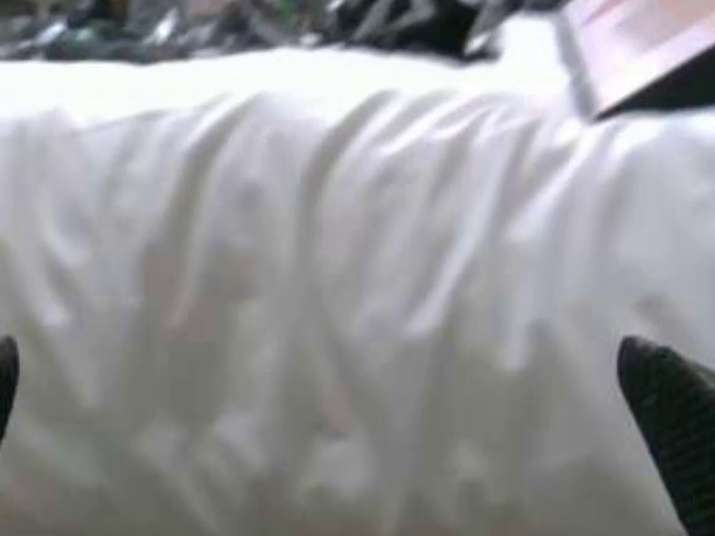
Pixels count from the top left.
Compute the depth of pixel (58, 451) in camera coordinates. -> Roughly 433 millimetres.
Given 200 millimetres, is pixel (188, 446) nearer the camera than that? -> no
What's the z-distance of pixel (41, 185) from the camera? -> 426 millimetres, roughly.
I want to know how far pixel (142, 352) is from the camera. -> Roughly 417 millimetres.
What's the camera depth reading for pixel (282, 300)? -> Depth: 406 millimetres.
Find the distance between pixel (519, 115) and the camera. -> Around 420 millimetres.
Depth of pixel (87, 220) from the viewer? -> Pixel (87, 220) sits about 421 millimetres away.
